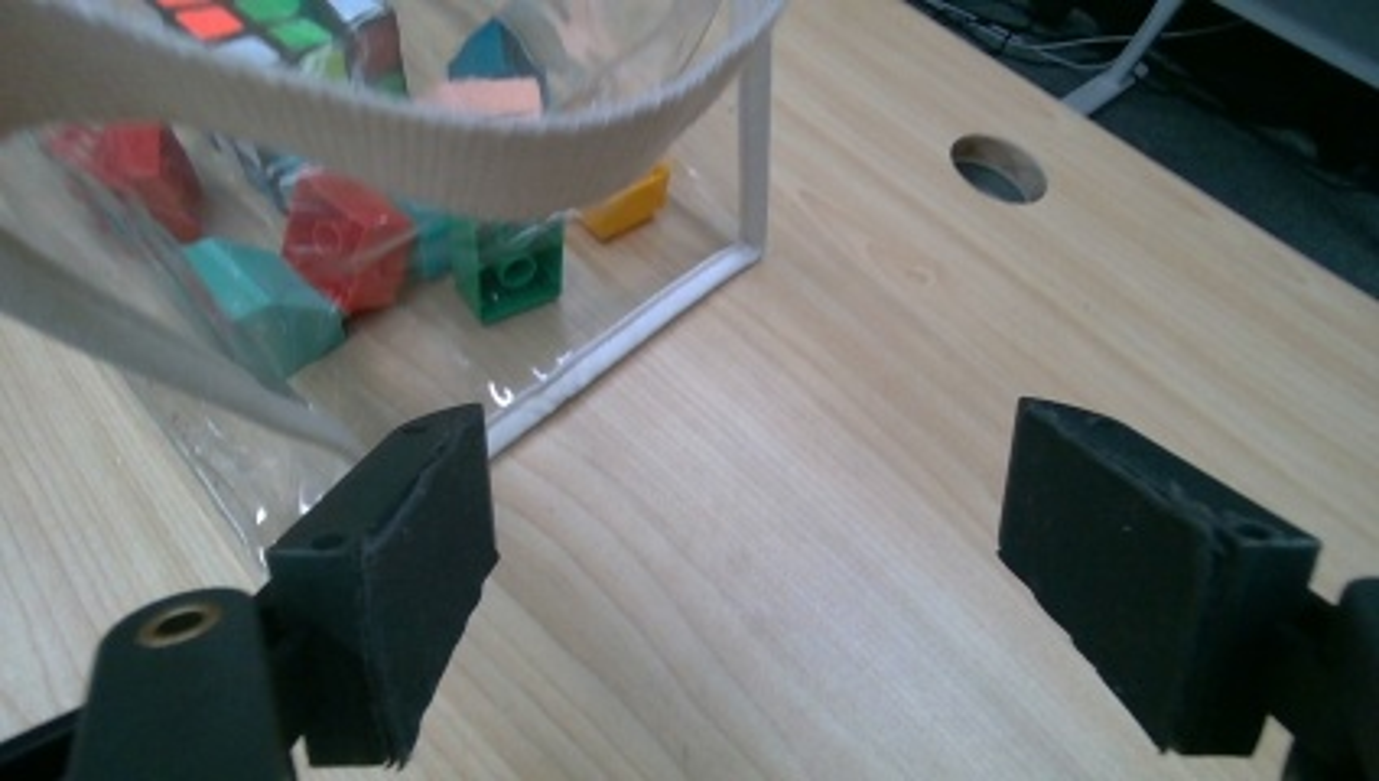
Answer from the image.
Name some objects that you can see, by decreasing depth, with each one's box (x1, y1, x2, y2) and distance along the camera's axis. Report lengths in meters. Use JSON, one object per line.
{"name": "yellow block", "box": [579, 163, 670, 241], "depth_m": 0.266}
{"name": "pink block", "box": [420, 78, 543, 117], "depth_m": 0.257}
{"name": "teal block", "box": [455, 221, 563, 325], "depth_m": 0.232}
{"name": "teal block", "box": [400, 202, 472, 280], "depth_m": 0.232}
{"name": "red block", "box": [49, 124, 205, 244], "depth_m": 0.214}
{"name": "red block", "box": [283, 169, 413, 312], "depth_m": 0.212}
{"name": "teal block", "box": [182, 238, 345, 377], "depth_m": 0.204}
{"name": "clear plastic bag", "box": [0, 0, 781, 553], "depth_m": 0.087}

